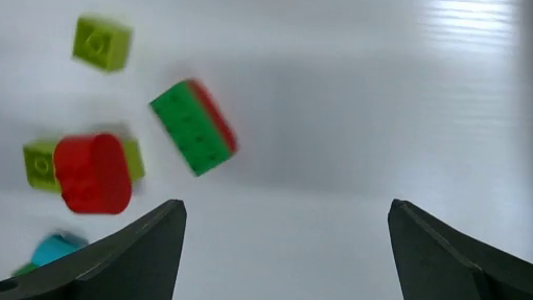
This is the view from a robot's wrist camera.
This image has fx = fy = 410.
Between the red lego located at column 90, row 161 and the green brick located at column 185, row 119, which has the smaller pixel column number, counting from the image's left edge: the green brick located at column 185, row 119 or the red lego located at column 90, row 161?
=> the red lego
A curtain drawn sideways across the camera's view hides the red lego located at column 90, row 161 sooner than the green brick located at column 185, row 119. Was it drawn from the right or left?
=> left
